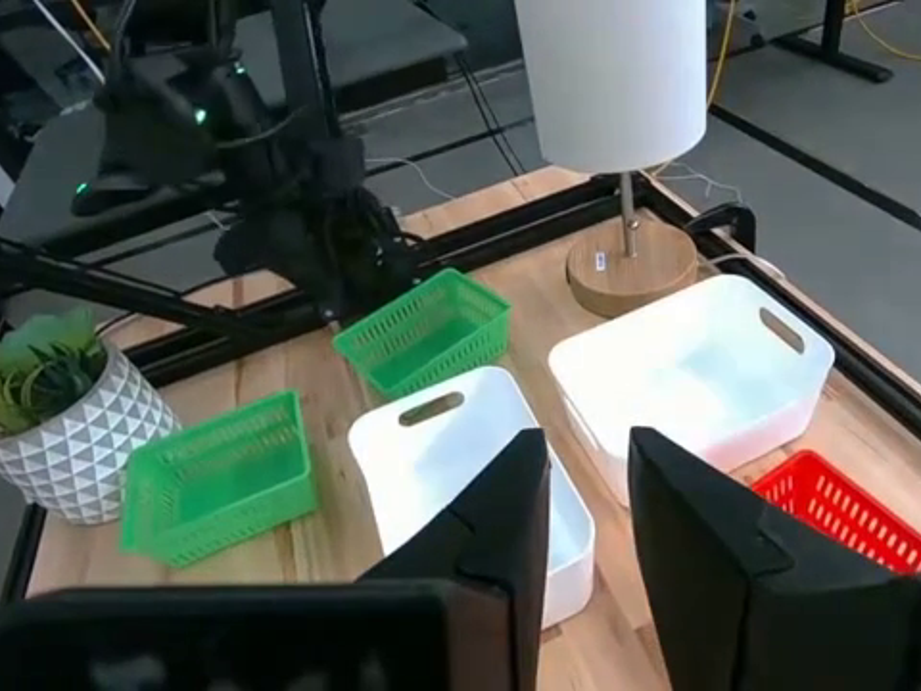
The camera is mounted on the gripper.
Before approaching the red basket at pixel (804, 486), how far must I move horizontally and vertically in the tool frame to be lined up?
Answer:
right: 18.4 cm / down: 19.7 cm
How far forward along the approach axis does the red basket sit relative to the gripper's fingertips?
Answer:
29.0 cm
